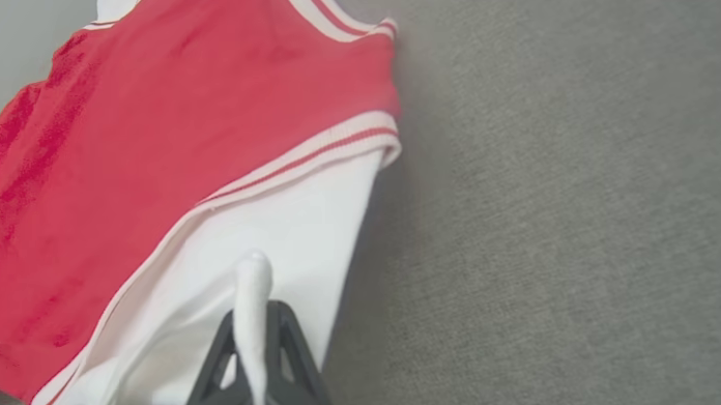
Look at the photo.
I want to know how far the point at (505, 400) is from the camera. A rough figure will do.
15 centimeters
Say the depth of the point at (93, 76). A rough figure will do.
33 centimeters
Estimate the camera's range to the point at (312, 137). A rough figure will do.
20 centimeters
How much more remote from the camera is the point at (6, 8) than the point at (44, 147)? A rough figure will do.
39 centimeters
From where the camera is, is the point at (690, 379) the more distant one compared to the point at (652, 203)?
no
